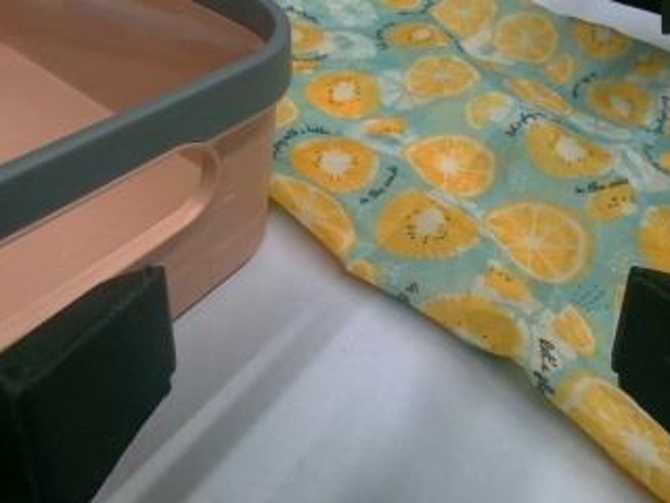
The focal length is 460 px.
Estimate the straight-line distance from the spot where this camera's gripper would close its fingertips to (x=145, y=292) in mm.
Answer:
59

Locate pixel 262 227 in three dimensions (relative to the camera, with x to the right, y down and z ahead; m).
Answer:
(-0.030, -0.010, 0.193)

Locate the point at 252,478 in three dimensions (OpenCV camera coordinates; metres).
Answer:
(-0.026, 0.071, 0.142)

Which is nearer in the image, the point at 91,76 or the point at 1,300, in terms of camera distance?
the point at 1,300

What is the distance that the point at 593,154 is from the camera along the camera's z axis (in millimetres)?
232

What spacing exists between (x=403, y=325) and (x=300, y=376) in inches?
1.83

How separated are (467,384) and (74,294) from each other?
0.438 feet

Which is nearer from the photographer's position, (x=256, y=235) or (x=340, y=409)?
(x=340, y=409)

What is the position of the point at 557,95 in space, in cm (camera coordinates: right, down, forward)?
(15.5, -10.8, 30.9)

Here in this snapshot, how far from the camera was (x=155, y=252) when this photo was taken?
137 millimetres

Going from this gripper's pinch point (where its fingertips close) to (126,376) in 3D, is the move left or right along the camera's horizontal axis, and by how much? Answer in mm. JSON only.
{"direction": "left", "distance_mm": 46}

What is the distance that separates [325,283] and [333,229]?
25 millimetres

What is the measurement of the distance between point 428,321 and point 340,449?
6.3 cm

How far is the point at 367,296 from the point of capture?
0.630 feet

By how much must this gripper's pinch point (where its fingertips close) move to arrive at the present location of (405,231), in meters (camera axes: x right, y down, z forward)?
(0.018, -0.017, 0.092)

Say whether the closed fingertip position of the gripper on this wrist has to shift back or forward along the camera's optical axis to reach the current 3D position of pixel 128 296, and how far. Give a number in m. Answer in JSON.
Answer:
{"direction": "back", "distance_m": 0.041}

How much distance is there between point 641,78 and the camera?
1.002 ft

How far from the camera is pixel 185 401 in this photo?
0.156 metres

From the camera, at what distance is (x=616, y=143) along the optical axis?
9.89 inches

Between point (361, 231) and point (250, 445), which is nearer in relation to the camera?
point (250, 445)

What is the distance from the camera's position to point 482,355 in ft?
0.586

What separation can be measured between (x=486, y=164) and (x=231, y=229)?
14.5 cm

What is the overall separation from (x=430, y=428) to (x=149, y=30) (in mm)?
196

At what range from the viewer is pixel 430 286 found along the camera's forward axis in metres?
0.190

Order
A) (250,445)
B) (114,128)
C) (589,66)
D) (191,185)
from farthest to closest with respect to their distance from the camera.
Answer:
1. (589,66)
2. (191,185)
3. (250,445)
4. (114,128)

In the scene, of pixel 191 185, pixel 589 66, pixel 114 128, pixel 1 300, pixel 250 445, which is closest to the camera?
pixel 114 128

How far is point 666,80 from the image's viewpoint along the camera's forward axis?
0.978 ft
